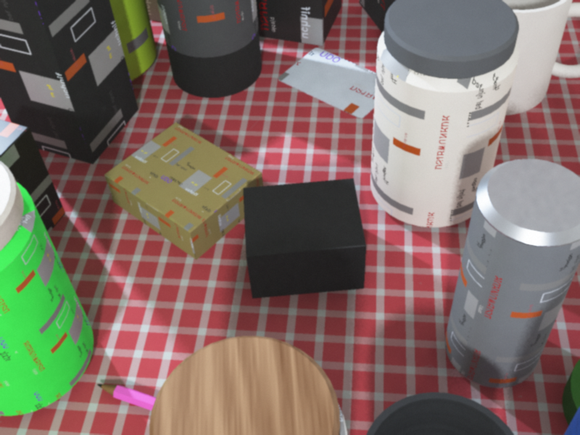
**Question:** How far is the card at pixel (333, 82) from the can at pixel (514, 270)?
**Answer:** 307 millimeters.

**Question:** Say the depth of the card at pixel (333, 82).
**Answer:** 591 millimeters.

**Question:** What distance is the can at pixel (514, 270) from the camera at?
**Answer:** 323 millimeters.

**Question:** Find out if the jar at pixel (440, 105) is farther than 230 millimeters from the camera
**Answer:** Yes.

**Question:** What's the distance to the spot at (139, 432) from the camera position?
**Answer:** 398 millimeters.

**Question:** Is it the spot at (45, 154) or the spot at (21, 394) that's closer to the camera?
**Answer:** The spot at (21, 394).

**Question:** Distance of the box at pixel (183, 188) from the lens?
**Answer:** 479 millimeters.

